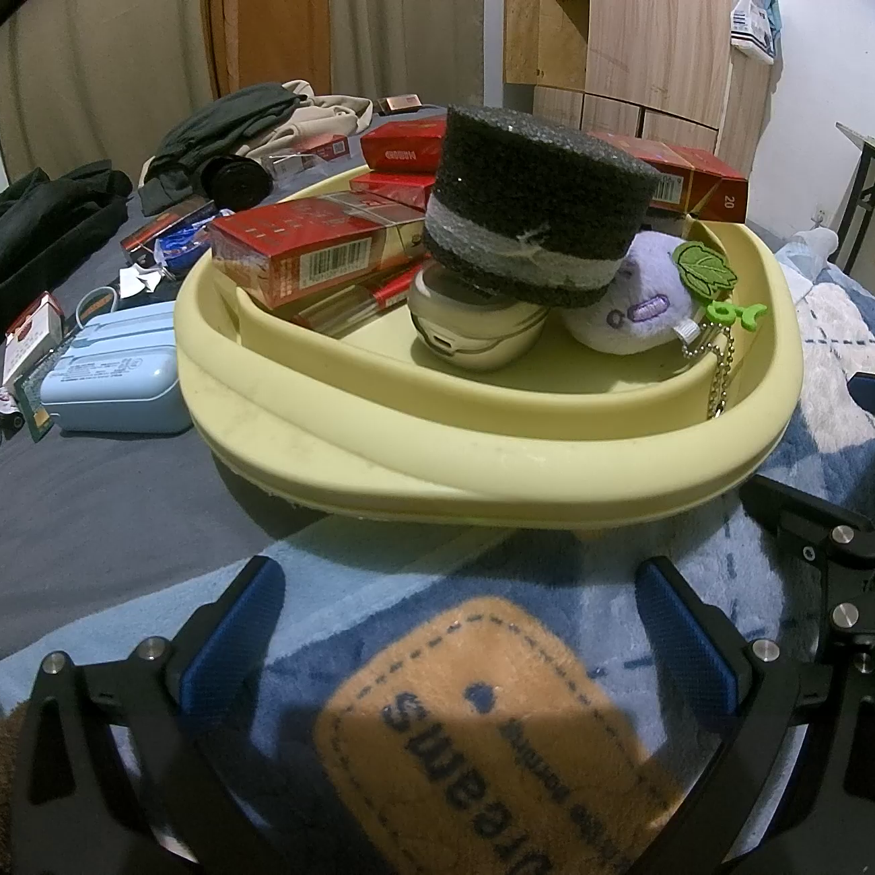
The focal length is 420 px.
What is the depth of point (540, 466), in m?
0.077
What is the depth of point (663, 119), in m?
1.096
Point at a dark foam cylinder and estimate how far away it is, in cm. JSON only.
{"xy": [537, 202], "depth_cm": 8.2}
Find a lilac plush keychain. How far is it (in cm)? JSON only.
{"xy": [638, 317], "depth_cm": 12.1}
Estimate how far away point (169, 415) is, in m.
0.132
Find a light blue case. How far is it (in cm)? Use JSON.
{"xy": [106, 384], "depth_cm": 12.4}
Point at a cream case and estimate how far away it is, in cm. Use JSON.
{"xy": [470, 330], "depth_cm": 11.7}
